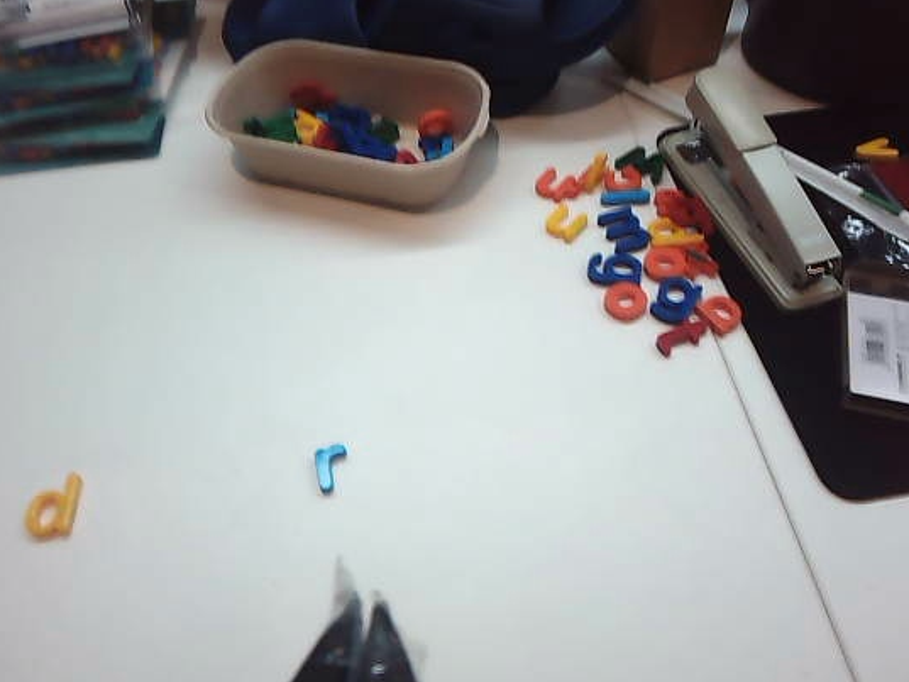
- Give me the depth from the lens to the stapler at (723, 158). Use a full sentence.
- Relative to the camera, the stapler at (723, 158) sits at a depth of 47.3 cm.
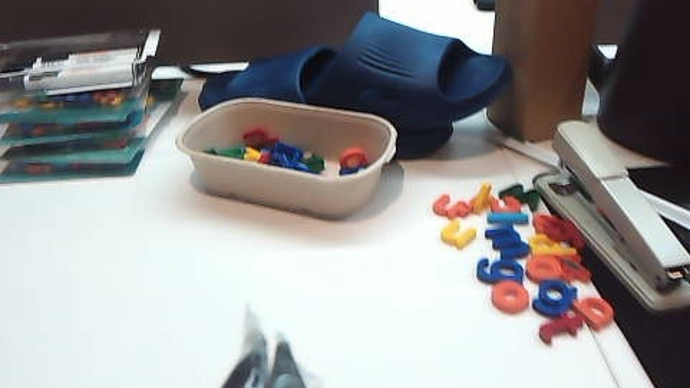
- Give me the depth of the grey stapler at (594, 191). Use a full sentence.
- Relative to the camera, the grey stapler at (594, 191) sits at a depth of 48.0 cm.
